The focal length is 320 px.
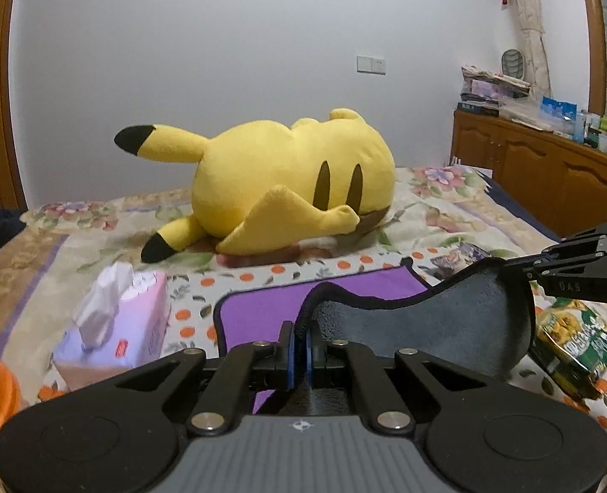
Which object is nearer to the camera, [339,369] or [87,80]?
[339,369]

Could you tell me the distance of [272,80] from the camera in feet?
4.608

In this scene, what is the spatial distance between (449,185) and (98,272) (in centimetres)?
96.9

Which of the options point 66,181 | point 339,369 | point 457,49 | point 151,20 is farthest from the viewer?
point 457,49

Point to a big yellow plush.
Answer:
(283, 190)

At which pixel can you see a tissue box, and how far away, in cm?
(118,322), 26.1 cm

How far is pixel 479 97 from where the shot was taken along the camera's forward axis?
4.846ft

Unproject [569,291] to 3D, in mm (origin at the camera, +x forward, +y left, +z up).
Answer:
(177, -206, -33)

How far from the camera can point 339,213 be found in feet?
1.684

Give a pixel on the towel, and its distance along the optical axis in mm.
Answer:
(423, 322), 196 mm

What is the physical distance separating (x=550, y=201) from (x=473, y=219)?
81.7cm

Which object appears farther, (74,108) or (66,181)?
(66,181)

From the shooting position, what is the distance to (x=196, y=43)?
47.97 inches

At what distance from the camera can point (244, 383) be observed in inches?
2.97

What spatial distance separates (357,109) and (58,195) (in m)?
1.711

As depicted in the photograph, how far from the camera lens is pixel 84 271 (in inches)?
18.69

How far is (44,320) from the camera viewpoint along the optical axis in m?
0.337

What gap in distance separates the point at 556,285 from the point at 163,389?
0.881 ft

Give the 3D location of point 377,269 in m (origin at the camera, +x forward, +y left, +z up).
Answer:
(0.468, -0.111, -0.035)

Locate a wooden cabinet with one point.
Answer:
(554, 182)

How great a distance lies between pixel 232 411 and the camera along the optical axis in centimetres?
6.2
